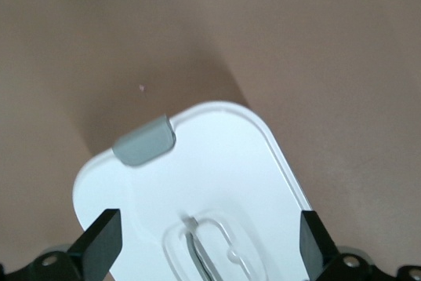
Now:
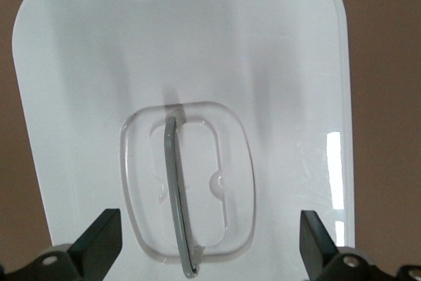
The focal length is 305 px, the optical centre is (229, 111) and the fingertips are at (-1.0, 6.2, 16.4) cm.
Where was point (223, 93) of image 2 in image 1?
[213, 202]
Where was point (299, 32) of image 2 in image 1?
[246, 153]
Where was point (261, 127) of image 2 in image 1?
[245, 213]
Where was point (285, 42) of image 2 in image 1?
[240, 163]
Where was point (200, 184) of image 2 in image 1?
[221, 259]
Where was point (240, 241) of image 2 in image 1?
out of view
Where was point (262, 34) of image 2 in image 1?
[223, 161]
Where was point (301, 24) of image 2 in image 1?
[245, 148]
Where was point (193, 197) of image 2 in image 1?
[221, 268]
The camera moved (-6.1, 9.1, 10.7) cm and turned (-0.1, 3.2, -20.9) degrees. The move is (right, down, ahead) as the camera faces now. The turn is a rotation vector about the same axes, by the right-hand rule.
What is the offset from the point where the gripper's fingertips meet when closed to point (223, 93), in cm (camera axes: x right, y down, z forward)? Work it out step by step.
Match in image 1: (213, 202)
Lens distortion: small
Without the rotation = (213, 202) rotated by (0.1, -3.2, 20.9) degrees = (165, 187)
Shift in y = 187 − 93 = 94 px
Pixels from centre = 187 − 111 = 76 px
Depth = (focal length × move down − pixels from centre × move ahead) / shift = (305 × 9.1 − 76 × 10.7) / 94 = (2775.5 − 813.2) / 94 = 1962.3 / 94 = 20.9 cm
Right of the camera = (x − centre x) × depth / focal length = (223 − 229) × 20.9 / 305 = -0.4 cm
Down from the camera = (y − centre y) × depth / focal length = (93 − 111) × 20.9 / 305 = -1.2 cm
Offset = (right, down, depth) − fingertips = (-0.4, -1.2, 20.9) − (-1.0, 6.2, 16.4) = (0.6, -7.4, 4.5) cm
Between the fingers? no
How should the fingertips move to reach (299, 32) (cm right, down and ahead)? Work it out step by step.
Match in image 1: (246, 153)
Lens distortion: small
Without the rotation = (246, 153) rotated by (0.1, -3.2, 20.9) degrees = (213, 153)
Shift in y = 153 − 32 = 121 px
Pixels from centre = 153 − 111 = 42 px
Depth = (focal length × move down − pixels from centre × move ahead) / shift = (305 × 9.1 − 42 × 10.7) / 121 = (2775.5 − 449.4) / 121 = 2326.1 / 121 = 19.2 cm
Right of the camera = (x − centre x) × depth / focal length = (299 − 229) × 19.2 / 305 = 4.4 cm
Down from the camera = (y − centre y) × depth / focal length = (32 − 111) × 19.2 / 305 = -5.0 cm
Offset = (right, down, depth) − fingertips = (4.4, -5.0, 19.2) − (-1.0, 6.2, 16.4) = (5.4, -11.2, 2.8) cm
Between the fingers? no
